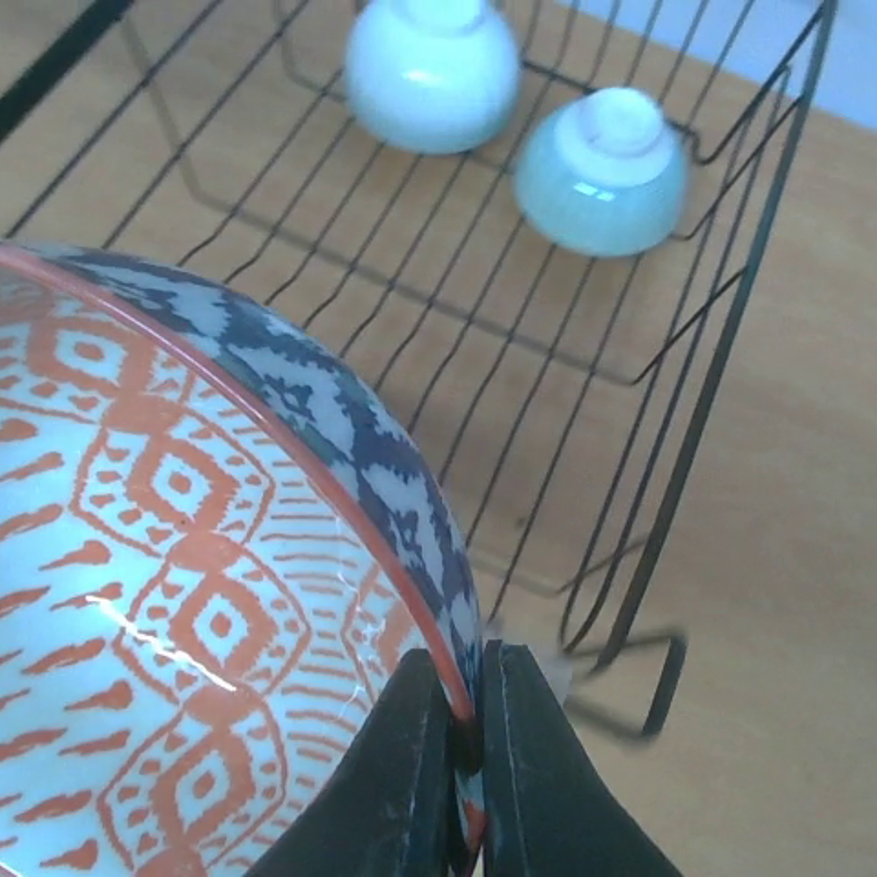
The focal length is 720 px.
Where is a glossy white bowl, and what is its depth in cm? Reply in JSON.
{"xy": [432, 64], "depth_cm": 42.8}
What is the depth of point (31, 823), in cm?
12.5
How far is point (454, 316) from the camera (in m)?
0.450
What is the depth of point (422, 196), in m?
0.484
